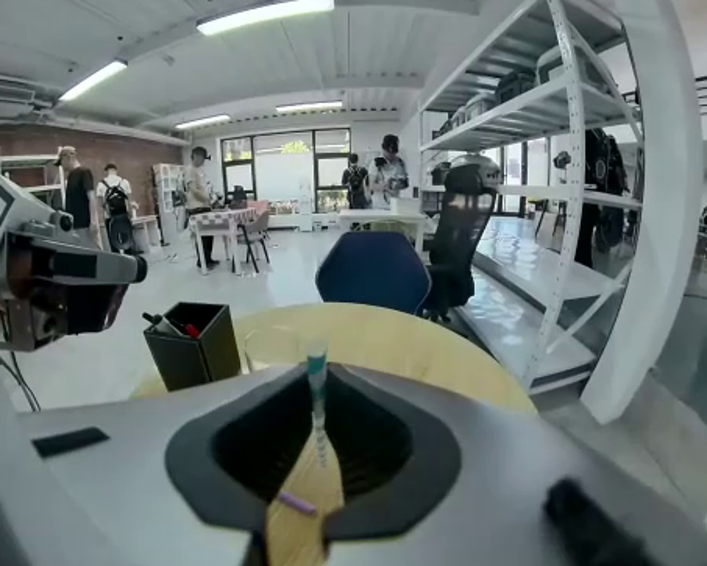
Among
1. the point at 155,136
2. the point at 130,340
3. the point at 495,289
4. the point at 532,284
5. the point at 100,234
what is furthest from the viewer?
the point at 155,136

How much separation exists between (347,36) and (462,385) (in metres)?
3.454

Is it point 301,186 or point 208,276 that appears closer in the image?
point 208,276

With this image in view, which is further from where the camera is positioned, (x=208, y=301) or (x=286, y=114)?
(x=286, y=114)

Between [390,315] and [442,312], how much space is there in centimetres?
80.9

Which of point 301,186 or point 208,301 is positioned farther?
point 301,186

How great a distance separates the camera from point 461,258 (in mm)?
1320

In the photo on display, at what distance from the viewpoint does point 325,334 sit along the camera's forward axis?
0.498 metres

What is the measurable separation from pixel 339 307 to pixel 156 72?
406.5 cm

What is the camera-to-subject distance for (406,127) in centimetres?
428.4

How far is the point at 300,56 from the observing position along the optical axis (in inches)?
88.99

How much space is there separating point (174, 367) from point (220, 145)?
5262mm

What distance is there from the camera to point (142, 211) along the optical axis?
3803mm

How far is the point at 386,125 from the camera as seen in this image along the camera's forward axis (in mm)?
4240

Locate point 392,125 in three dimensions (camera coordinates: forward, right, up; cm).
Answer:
(425.5, 90.2, 323.1)

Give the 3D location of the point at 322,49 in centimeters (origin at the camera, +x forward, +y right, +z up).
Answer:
(214.2, -30.0, 299.2)

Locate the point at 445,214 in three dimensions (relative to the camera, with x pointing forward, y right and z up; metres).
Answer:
(1.522, 0.631, 0.449)

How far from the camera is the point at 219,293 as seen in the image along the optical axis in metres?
2.320

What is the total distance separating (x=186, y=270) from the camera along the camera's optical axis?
9.518 feet

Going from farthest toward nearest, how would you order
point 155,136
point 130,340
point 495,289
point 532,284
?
point 155,136 → point 495,289 → point 130,340 → point 532,284

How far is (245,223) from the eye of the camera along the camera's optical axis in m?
2.744

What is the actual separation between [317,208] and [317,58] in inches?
110.30

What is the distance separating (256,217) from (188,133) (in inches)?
127.19
